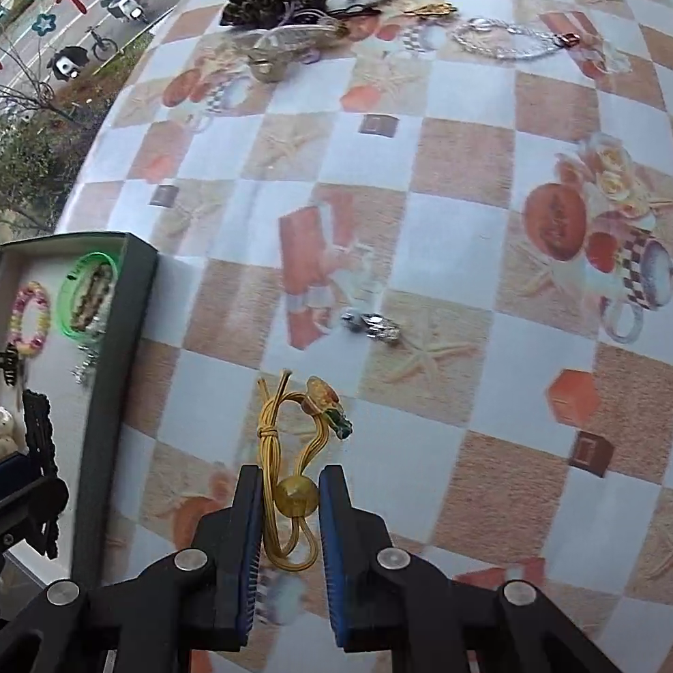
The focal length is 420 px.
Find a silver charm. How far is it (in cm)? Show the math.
Pixel: (376, 326)
Edge pixels: (342, 313), (399, 336)
Size in the image = sqrt((399 - 342)**2 + (336 - 313)**2) = 61 px
Physical size ~ 3.5 cm
Depth = focal length * physical size / size in the image = 420 * 3.5 / 61 = 24.1 cm
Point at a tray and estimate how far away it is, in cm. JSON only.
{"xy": [100, 425], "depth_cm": 27.9}
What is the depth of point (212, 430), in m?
0.270
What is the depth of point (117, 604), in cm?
6.6
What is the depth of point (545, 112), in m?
0.207
